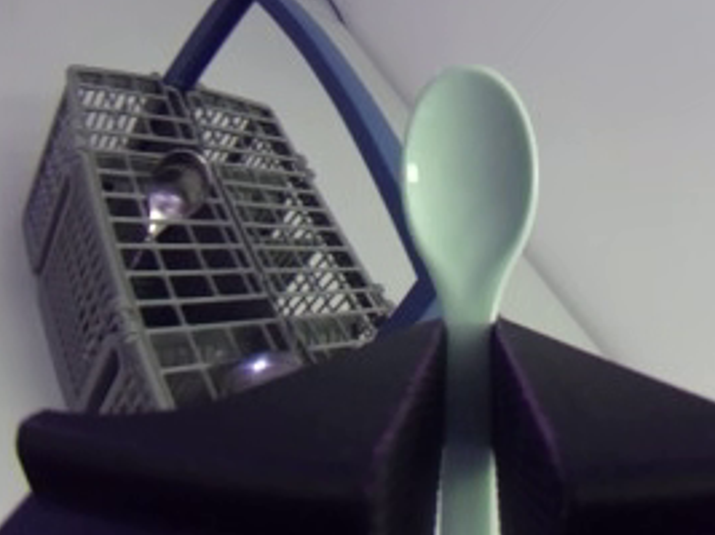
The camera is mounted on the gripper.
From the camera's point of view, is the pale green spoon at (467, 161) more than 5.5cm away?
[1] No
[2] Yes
2
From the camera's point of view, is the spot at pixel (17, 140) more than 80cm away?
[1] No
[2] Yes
1
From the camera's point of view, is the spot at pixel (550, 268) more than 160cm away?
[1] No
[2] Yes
1
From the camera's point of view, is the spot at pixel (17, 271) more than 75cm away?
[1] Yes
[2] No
2
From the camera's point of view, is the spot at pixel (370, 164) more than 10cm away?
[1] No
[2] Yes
2
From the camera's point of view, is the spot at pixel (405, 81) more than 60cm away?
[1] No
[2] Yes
2
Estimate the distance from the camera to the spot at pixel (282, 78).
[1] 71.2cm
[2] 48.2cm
1
